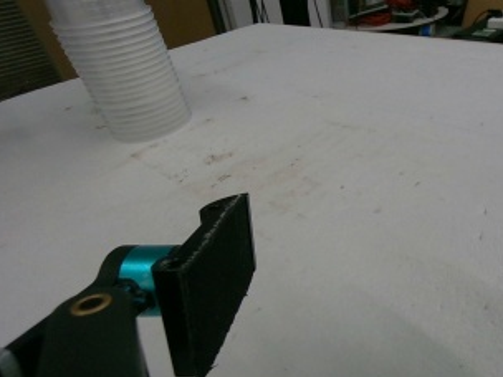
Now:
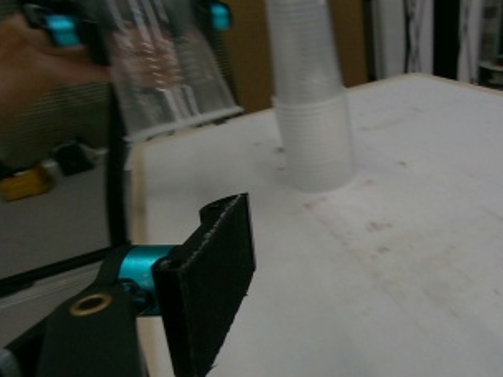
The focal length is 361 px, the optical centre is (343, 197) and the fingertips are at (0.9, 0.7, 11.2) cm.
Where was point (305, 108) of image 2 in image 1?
[96, 27]
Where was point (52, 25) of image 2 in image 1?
out of view
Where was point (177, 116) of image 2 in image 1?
out of view
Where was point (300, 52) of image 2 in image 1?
out of view
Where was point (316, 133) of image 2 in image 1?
[124, 64]
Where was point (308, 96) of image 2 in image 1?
[99, 13]
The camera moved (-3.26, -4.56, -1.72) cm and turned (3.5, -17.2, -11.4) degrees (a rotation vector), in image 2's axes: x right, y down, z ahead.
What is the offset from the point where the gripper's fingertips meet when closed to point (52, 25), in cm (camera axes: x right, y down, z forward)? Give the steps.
Match in image 1: out of view, so can't triangulate
Estimated depth ≈ 18.5 cm
Right of the camera ≈ -15.1 cm
Down from the camera ≈ -8.9 cm
Offset = (right, down, depth) − fingertips = (-15.1, -8.9, 18.5) − (0.9, 0.7, 11.2) = (-16.0, -9.6, 7.3) cm
Would closing now pinch that exact spot? no
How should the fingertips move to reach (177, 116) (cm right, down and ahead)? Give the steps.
Match in image 1: out of view, so can't triangulate
Estimated depth ≈ 19.6 cm
Right of the camera = (x − centre x) × depth / focal length = (177 − 343) × 19.6 / 361 = -9.0 cm
Down from the camera = (y − centre y) × depth / focal length = (116 − 197) × 19.6 / 361 = -4.4 cm
Offset = (right, down, depth) − fingertips = (-9.0, -4.4, 19.6) − (0.9, 0.7, 11.2) = (-9.9, -5.1, 8.4) cm
Would closing now pinch that exact spot? no
